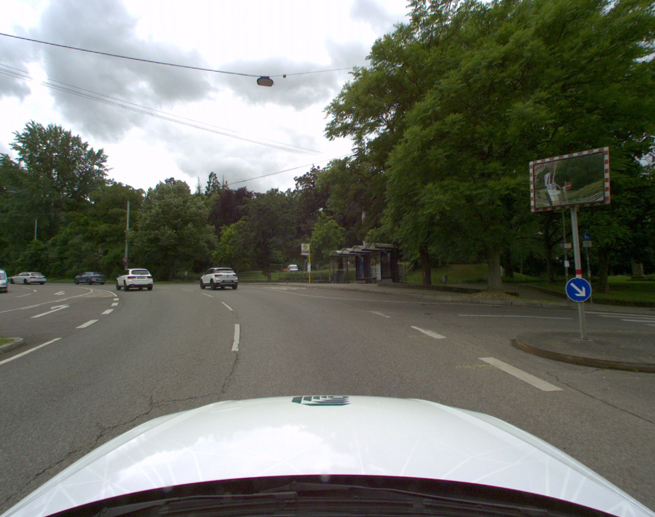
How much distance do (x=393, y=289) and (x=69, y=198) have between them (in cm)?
6247

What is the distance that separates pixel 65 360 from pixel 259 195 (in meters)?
33.9

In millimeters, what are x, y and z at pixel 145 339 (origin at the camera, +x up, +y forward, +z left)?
(-1788, 7551, 4062)

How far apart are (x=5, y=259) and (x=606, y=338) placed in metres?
73.0

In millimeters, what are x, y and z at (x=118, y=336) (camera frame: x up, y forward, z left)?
(-1836, 8088, 4998)

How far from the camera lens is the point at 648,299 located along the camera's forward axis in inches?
694

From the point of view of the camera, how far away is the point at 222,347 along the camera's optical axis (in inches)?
269

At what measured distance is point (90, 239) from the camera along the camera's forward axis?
51520 millimetres

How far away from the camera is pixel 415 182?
14.4 meters

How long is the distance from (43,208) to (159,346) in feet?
220

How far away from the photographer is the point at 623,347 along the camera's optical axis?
556cm

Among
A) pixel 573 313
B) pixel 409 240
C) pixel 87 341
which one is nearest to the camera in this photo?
pixel 87 341

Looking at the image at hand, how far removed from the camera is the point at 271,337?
25.6 ft

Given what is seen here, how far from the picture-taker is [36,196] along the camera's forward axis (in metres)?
59.1

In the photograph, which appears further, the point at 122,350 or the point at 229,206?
the point at 229,206

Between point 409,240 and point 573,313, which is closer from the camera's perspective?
point 573,313

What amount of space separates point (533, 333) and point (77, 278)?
57.5m

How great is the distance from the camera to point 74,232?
50796 millimetres

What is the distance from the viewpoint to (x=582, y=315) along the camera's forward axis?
1100cm

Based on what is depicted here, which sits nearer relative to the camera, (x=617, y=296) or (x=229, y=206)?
(x=617, y=296)

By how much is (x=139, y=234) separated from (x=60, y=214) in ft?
88.8

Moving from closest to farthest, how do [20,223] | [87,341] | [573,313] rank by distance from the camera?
[87,341]
[573,313]
[20,223]

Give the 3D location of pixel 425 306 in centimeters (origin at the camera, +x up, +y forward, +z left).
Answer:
(-171, 1276, -355)
